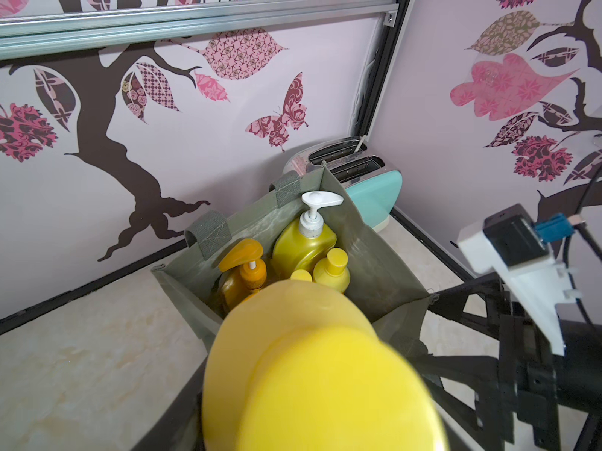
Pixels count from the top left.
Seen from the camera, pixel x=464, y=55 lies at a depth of 52.1 cm.
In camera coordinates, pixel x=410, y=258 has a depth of 64.8 cm.
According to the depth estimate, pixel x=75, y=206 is 44.0 cm from the camera.
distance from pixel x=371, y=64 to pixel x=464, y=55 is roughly 22.2 cm
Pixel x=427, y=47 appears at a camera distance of 56.9 cm.
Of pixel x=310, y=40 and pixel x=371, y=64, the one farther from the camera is pixel x=371, y=64.
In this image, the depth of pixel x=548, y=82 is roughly 43.8 cm.
